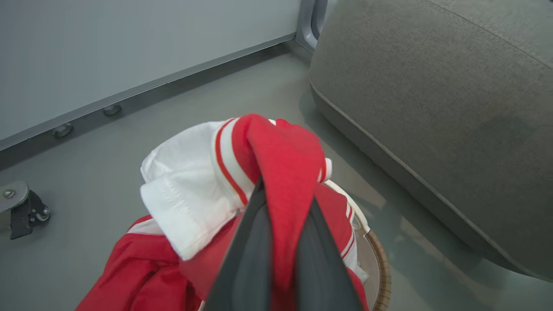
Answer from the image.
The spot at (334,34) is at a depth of 36.5 centimetres.
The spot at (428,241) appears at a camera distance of 41.7 centimetres.
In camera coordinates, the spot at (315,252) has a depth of 6.3 centimetres.
